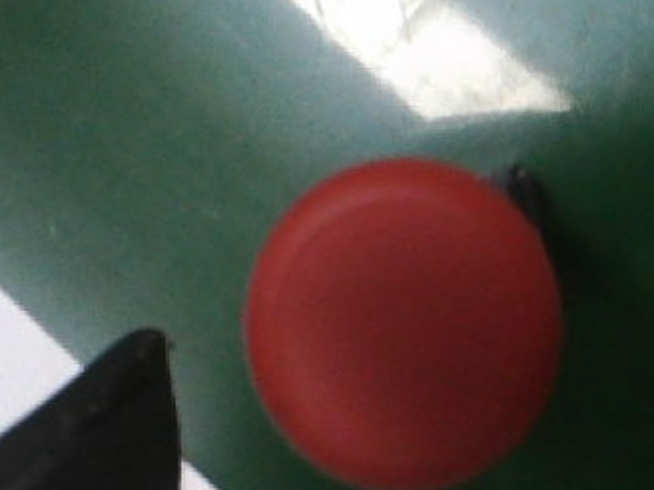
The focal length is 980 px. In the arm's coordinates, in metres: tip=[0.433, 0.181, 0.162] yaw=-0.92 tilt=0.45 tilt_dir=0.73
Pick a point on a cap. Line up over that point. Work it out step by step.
Cap: at (403, 325)
Going straight down, the gripper lands at: (487, 403)
Offset right in the picture: about -0.009 m
Offset up in the picture: about 0.011 m
Picture right, in the arm's axes = (cos(yaw), sin(yaw)) = (cos(-0.92), sin(-0.92)) = (0.606, -0.796)
Picture up, in the arm's axes = (-sin(yaw), cos(yaw)) = (0.796, 0.606)
Move = offset right * picture right + offset up * picture up = -0.009 * (0.606, -0.796) + 0.011 * (0.796, 0.606) = (0.003, 0.014) m
Target = tip + move = (0.433, 0.181) + (0.003, 0.014) = (0.436, 0.195) m
Distance to move = sqrt(0.003^2 + 0.014^2) = 0.014 m
Already lined up (within 0.02 m)? 0.014 < 0.02, so yes
